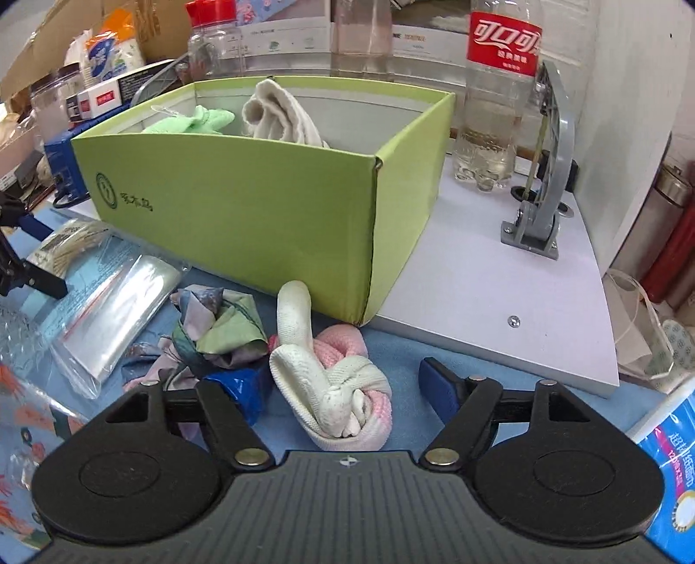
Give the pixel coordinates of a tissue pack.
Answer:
(669, 469)

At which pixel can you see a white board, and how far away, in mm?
(500, 304), 176 mm

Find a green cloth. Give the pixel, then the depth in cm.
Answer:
[196, 119], 21.7 cm

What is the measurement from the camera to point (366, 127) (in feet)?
0.795

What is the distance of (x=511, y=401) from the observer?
80 mm

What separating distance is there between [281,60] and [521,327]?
1.191ft

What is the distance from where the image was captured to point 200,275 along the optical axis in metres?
0.205

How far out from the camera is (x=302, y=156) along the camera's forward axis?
10.8cm

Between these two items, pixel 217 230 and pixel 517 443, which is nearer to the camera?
pixel 517 443

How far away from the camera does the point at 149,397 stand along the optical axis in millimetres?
74

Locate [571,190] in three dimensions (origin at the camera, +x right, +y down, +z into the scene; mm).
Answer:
(246, -103, 286)

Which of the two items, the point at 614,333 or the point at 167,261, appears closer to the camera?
the point at 167,261

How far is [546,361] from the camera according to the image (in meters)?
0.148

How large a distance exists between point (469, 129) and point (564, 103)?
9.5cm

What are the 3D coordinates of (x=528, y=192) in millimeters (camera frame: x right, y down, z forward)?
(165, -84, 257)

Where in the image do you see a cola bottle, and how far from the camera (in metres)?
[495,96], 0.205 metres

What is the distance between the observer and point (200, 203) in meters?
0.151

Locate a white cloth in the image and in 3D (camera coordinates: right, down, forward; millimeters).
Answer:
(278, 117), at (-33, -78, 136)

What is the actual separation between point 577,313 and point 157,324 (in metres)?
0.268

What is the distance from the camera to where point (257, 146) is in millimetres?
113

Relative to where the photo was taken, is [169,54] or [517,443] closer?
[517,443]

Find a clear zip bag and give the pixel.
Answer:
[113, 308]

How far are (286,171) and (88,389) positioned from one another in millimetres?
174
